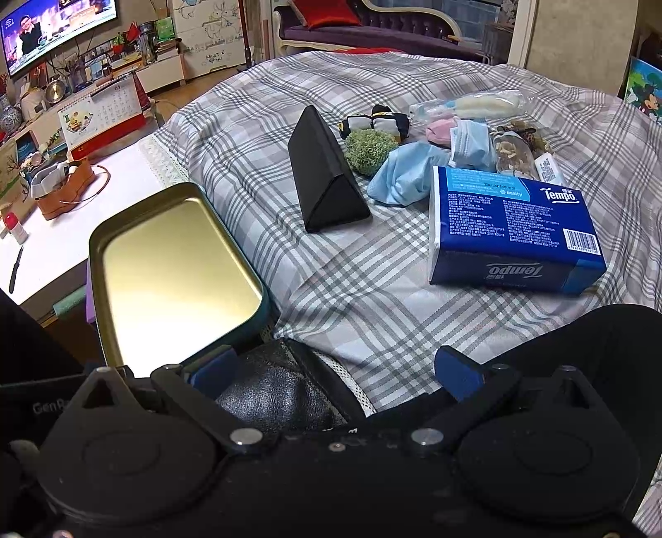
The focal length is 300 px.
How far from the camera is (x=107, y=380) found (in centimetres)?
6.5

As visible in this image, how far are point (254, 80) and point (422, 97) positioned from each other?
1.258ft

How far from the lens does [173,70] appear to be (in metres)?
1.820

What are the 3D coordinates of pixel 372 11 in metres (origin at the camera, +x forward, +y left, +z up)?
(1.639, -0.244, 1.895)

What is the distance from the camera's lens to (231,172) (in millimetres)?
399

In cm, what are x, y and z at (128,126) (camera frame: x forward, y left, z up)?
(63.6, 58.5, 40.3)

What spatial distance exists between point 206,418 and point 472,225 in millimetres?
210

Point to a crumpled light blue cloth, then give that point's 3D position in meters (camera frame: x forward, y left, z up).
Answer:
(404,174), at (0.290, -0.064, 0.096)

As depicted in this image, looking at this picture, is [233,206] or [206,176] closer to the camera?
[233,206]

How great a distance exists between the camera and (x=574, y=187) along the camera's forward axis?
329 mm

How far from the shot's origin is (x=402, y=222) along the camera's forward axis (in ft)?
0.971

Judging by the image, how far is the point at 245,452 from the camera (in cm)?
5.1

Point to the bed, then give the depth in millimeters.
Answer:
(257, 137), 430 millimeters

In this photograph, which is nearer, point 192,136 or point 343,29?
point 192,136

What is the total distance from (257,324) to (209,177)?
24.5 centimetres

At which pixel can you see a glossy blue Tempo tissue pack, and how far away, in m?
(513, 226), 0.207 m

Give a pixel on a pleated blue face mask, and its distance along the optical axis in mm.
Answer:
(472, 145), 305 mm

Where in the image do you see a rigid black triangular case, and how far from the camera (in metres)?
[327, 182], 0.264 metres

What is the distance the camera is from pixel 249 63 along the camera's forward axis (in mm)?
2030

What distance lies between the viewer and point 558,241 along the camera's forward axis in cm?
19.7

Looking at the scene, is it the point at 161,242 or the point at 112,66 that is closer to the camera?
the point at 161,242

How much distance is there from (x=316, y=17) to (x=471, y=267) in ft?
7.167

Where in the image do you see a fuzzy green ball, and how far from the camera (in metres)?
(369, 151), 0.309 metres
